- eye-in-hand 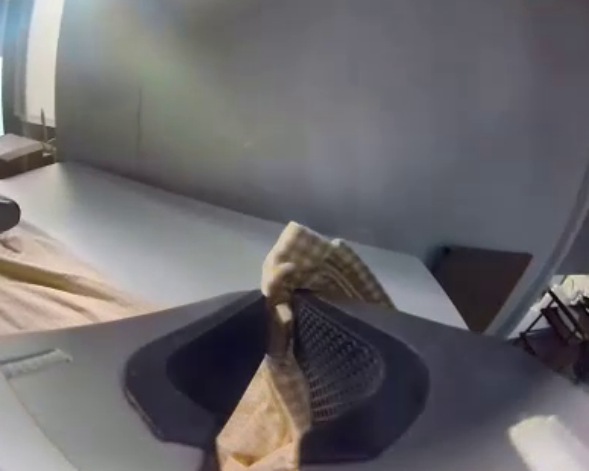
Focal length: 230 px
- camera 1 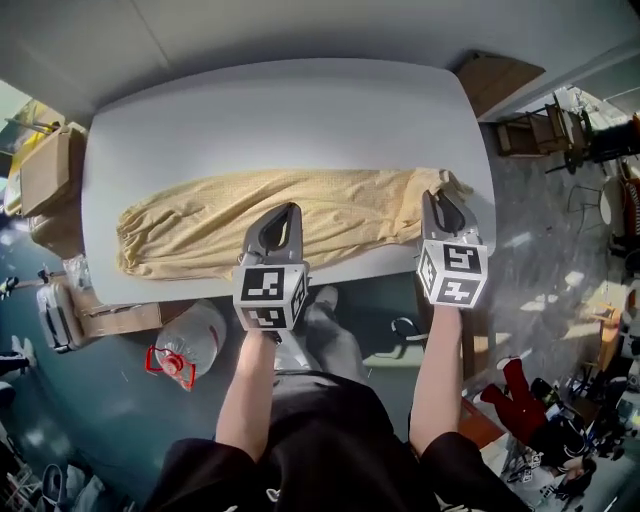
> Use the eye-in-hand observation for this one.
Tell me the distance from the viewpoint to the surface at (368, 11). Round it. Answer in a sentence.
In camera coordinates, the surface at (368, 11) has a depth of 15 in.
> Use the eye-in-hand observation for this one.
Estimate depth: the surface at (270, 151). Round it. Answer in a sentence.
In camera coordinates, the surface at (270, 151) has a depth of 23 in.
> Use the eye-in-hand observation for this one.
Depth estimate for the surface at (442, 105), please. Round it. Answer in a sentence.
The distance between the lens and the surface at (442, 105) is 20 in.
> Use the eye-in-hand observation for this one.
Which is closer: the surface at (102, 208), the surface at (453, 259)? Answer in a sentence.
Between the surface at (102, 208) and the surface at (453, 259), the one that comes first in depth is the surface at (102, 208).
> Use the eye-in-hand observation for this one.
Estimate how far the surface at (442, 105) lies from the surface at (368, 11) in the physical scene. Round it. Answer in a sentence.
A string stretched from the surface at (368, 11) to the surface at (442, 105) would measure 13 in.
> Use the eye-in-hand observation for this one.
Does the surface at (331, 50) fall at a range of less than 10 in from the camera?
No.
